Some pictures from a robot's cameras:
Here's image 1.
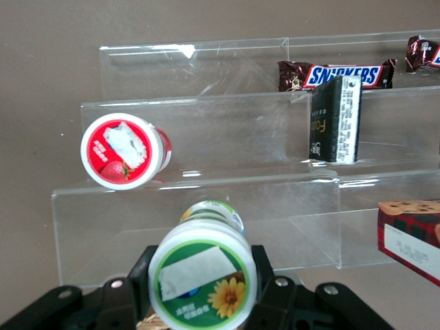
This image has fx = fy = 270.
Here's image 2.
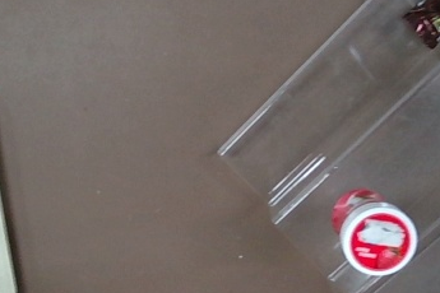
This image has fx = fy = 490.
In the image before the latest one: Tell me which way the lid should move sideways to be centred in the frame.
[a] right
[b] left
a
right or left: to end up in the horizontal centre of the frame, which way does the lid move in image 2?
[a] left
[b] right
a
